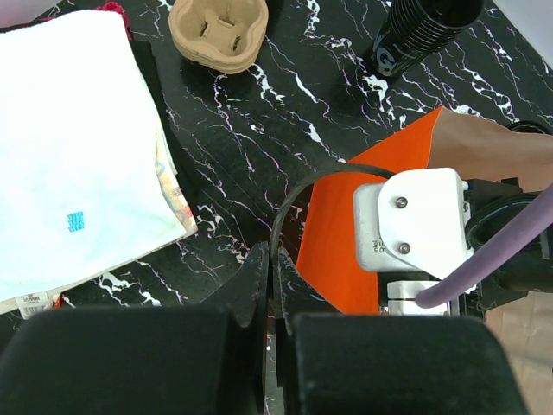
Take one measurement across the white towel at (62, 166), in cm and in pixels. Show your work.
Actual size ~ 27.2 cm
Edges: (17, 31), (99, 274)
Size in pixels = sqrt((99 - 17)**2 + (274 - 31)**2) = 256 px
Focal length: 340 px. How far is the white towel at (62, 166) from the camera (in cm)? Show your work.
Distance = focal length * actual size / size in pixels = 340 * 27.2 / 256 = 36.1 cm
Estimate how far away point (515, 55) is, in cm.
53.7
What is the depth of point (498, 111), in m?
0.522
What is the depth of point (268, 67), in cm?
46.5
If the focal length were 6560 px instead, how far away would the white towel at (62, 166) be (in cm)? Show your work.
Distance = focal length * actual size / size in pixels = 6560 * 27.2 / 256 = 697.0 cm
